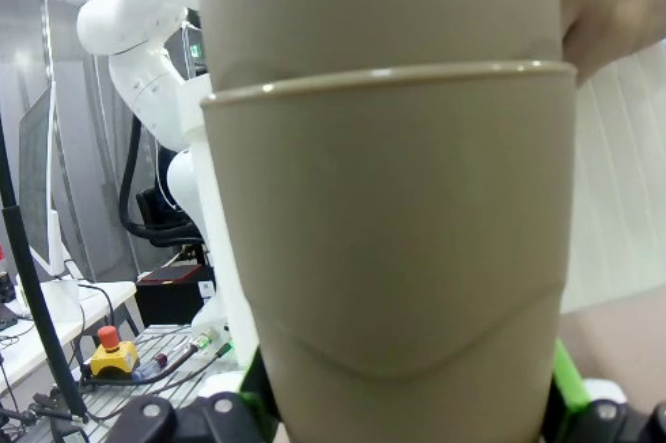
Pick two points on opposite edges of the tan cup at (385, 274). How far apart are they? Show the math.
Physical span ≈ 6.0 cm
Opposite edges: (241, 277), (564, 272)
Span in the image = √((564 − 241)² + (277 − 272)²) = 323 px
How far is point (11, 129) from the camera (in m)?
3.12
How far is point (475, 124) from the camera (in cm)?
6.6
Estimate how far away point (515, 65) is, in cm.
6.8
